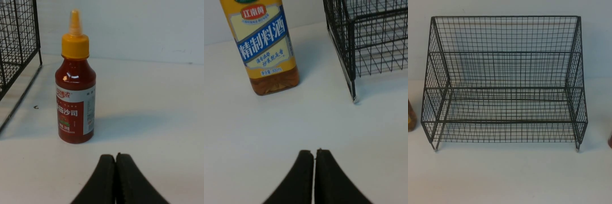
The tall bottle seen at (265, 45) is at a depth of 35 cm.
Between the spot at (205, 14) and the spot at (205, 112), the one that lies farther from the camera is the spot at (205, 14).
Of the spot at (239, 114) and the spot at (264, 10), the camera is closer to the spot at (264, 10).
Measured from the camera, the spot at (215, 175) is 30 cm away.
The straight-line distance between the spot at (239, 114) and the tall bottle seen at (265, 45) is 11 cm.
